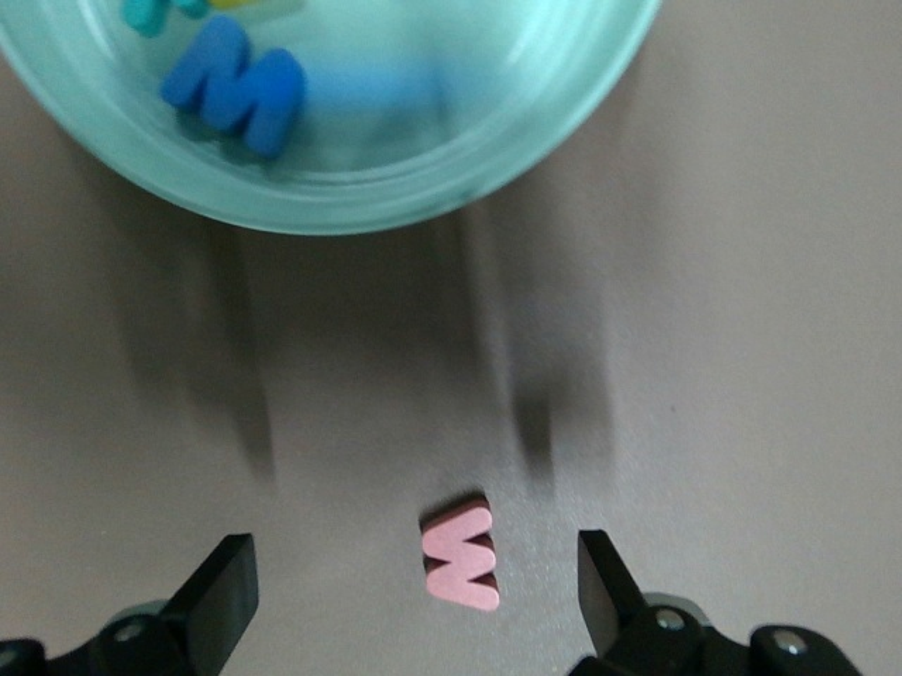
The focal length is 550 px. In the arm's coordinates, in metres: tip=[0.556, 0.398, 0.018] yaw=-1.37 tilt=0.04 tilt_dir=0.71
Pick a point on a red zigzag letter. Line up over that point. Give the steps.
Red zigzag letter: at (461, 580)
Going straight down, the gripper lands at: (423, 510)
Gap right in the picture ≈ 0.013 m
Gap up in the picture ≈ -0.021 m
Picture right, in the arm's axes = (cos(yaw), sin(yaw)) = (cos(-1.37), sin(-1.37)) = (0.199, -0.980)
Picture up, in the arm's axes = (-sin(yaw), cos(yaw)) = (0.980, 0.199)
Move = gap right · picture right + gap up · picture up = 0.013 · (0.199, -0.980) + (-0.021) · (0.980, 0.199) = (-0.018, -0.017) m
New position = tip + move = (0.556, 0.398) + (-0.018, -0.017) = (0.538, 0.381) m
Length of the move = √((-0.018)² + (-0.017)²) = 0.025 m
Lined up before the move (within 0.02 m)? 0.025 ≥ 0.02, so no
